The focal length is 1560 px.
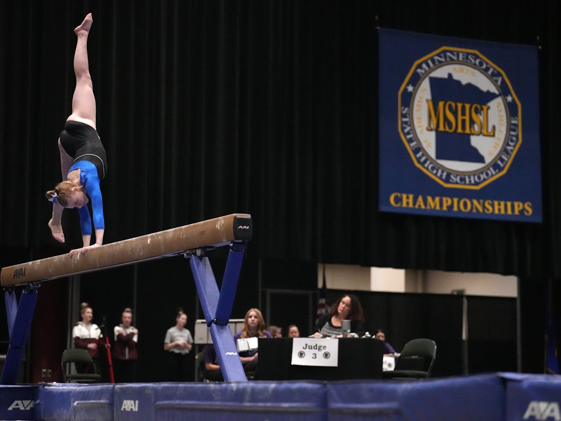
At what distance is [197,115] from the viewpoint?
21831 mm

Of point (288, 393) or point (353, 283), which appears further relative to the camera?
point (353, 283)

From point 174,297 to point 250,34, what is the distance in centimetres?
533

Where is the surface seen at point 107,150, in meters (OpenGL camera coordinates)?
(-2.29, 0.79, -20.67)

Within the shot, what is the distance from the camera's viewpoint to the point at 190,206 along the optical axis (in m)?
21.6

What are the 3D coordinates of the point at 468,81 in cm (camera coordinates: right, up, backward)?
(299, 204, -2477)

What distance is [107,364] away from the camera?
23.1 m

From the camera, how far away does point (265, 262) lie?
90.7 ft

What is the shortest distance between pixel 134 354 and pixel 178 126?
3.32 meters

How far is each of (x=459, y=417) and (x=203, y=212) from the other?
16.7m

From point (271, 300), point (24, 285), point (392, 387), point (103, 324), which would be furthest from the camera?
point (271, 300)

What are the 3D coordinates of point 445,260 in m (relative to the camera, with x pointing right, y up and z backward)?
(2.60, -0.78, -24.48)

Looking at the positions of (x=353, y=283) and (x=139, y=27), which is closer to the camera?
(x=139, y=27)

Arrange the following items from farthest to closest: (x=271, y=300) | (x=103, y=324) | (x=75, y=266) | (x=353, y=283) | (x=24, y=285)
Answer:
1. (x=353, y=283)
2. (x=271, y=300)
3. (x=103, y=324)
4. (x=24, y=285)
5. (x=75, y=266)

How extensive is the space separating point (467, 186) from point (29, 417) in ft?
48.6

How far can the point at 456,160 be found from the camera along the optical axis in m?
24.2

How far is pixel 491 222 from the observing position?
24.7 metres

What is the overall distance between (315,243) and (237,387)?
16299 mm

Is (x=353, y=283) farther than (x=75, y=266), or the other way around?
(x=353, y=283)

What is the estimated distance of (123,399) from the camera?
8.41 meters

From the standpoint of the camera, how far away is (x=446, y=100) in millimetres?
24465

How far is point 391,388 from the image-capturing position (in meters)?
5.38

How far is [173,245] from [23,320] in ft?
10.7
